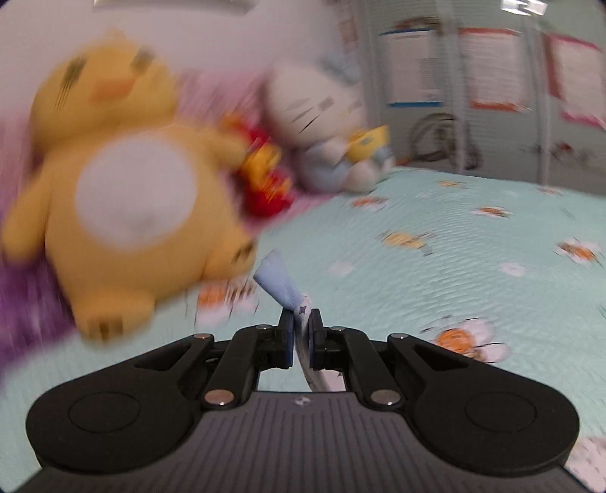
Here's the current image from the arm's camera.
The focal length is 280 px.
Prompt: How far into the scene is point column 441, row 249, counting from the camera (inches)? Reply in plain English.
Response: Around 22.3 inches.

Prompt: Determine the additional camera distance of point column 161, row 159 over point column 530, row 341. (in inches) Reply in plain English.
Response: The gap is 6.7 inches.

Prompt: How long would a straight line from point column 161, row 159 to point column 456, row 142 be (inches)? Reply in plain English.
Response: They're about 79.1 inches apart.

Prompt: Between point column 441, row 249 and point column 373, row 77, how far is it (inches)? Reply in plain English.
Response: About 75.8 inches apart.

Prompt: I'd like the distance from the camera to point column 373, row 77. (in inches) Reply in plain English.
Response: Depth: 75.2 inches.

